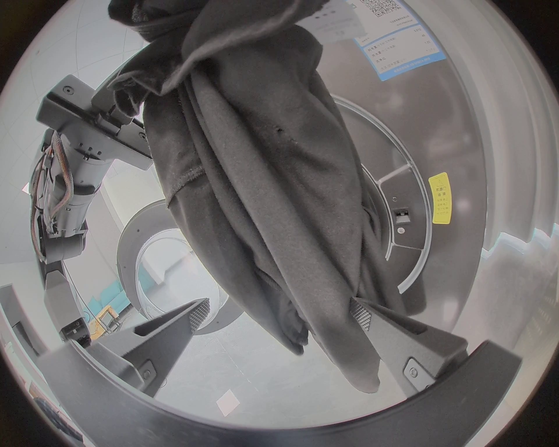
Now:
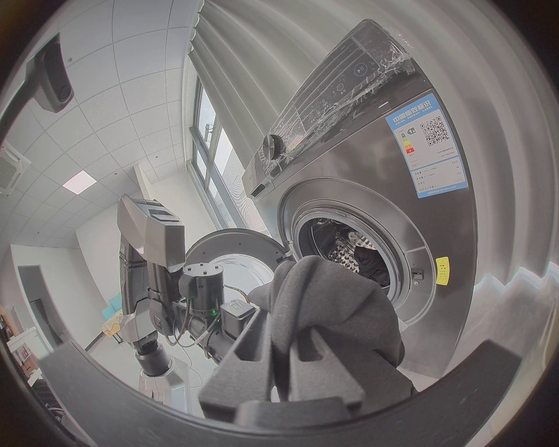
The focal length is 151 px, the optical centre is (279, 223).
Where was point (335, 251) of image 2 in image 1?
hidden
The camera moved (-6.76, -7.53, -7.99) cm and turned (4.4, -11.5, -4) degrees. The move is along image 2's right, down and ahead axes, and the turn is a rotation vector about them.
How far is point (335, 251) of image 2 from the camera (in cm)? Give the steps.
Same point in image 1: hidden, so can't triangulate
Estimated depth ~ 56.7 cm
